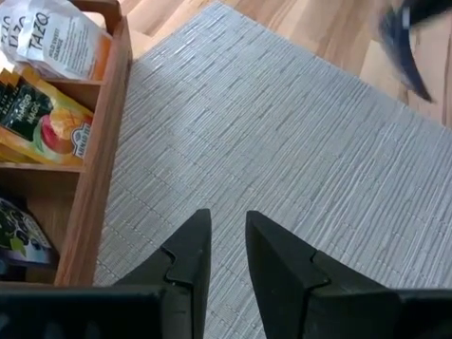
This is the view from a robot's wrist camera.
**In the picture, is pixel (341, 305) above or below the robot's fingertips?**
Below.

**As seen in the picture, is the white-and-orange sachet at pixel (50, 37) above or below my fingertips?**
Above.

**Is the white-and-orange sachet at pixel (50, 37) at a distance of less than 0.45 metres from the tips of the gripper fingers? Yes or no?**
Yes.

